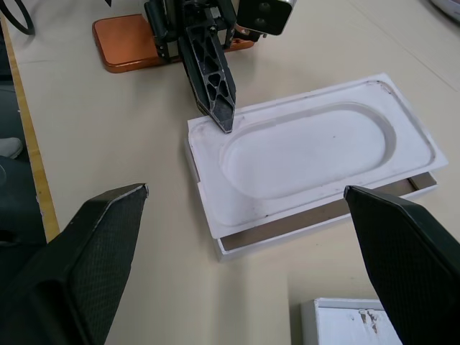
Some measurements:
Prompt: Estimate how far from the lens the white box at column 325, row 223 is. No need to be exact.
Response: 19 cm

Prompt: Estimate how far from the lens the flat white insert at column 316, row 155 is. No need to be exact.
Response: 21 cm

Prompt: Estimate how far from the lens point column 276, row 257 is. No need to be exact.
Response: 19 cm

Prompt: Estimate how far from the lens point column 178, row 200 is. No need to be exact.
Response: 21 cm

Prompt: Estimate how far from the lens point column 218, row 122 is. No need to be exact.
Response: 21 cm

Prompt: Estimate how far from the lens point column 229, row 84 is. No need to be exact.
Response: 21 cm

